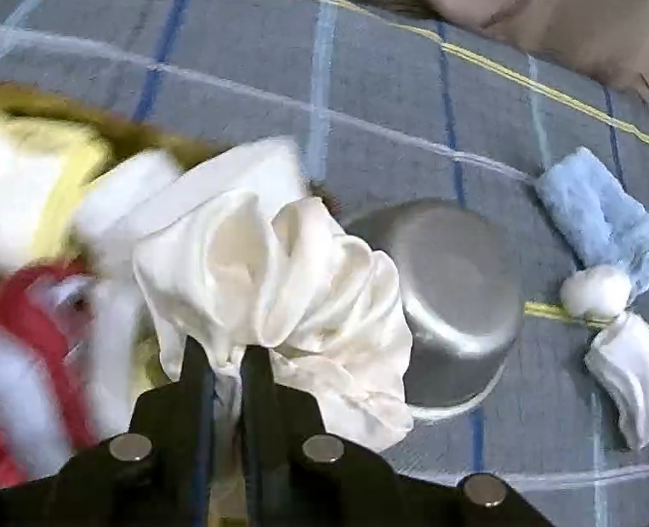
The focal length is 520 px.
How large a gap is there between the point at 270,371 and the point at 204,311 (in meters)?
0.021

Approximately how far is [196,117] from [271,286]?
0.203m

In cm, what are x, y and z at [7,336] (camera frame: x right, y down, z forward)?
(-9.8, 2.5, 14.1)

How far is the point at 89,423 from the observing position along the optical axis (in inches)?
5.46

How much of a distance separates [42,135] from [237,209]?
5.22 inches

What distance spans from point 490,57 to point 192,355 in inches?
16.16

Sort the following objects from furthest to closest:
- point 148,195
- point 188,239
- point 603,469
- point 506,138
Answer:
point 506,138, point 603,469, point 148,195, point 188,239

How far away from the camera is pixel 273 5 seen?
0.350 m

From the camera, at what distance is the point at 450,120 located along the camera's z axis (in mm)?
369

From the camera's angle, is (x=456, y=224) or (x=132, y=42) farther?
(x=132, y=42)

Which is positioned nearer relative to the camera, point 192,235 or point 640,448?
point 192,235

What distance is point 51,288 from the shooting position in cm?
14.9

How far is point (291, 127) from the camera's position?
1.015ft

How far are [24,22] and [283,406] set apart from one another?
31.4cm

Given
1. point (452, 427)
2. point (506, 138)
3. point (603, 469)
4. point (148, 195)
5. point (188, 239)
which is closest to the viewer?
point (188, 239)

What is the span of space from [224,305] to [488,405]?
0.209 metres

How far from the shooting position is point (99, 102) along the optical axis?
0.265m

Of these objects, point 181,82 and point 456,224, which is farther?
point 181,82

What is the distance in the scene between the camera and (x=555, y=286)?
337 mm

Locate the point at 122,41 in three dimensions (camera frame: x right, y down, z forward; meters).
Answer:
(-0.125, -0.140, 0.290)

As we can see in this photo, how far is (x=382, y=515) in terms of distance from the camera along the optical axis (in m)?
0.064

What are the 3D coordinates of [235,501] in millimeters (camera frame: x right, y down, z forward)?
(-17, 53, 106)

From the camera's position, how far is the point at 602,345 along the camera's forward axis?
298 millimetres
